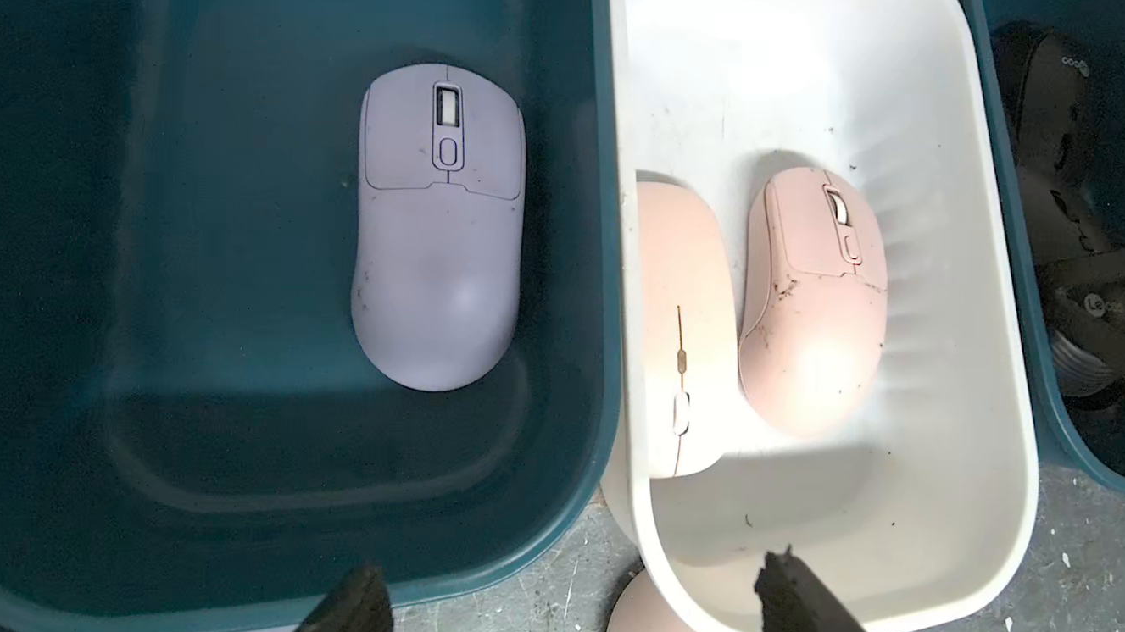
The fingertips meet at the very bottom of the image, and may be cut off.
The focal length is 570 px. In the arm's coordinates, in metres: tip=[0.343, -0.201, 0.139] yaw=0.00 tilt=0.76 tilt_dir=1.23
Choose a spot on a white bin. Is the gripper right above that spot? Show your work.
White bin: pixel (791, 30)
Spot straight below the gripper: (509, 538)
Offset right in the picture ≈ 0.136 m
Offset up in the picture ≈ 0.198 m
Picture right, in the arm's axes = (cos(yaw), sin(yaw)) = (cos(0.00), sin(0.00)) = (1.000, 0.000)
Picture up, in the arm's axes = (-sin(yaw), cos(yaw)) = (0.000, 1.000)
Move = offset right × picture right + offset up × picture up = 0.136 × (1.000, 0.000) + 0.198 × (0.000, 1.000) = (0.136, 0.198) m
New position = tip + move = (0.343, -0.201) + (0.136, 0.198) = (0.479, -0.003) m
Distance to move = √(0.136² + 0.198²) = 0.240 m
Lined up (within 0.02 m)? 0.240 ≥ 0.02, so no
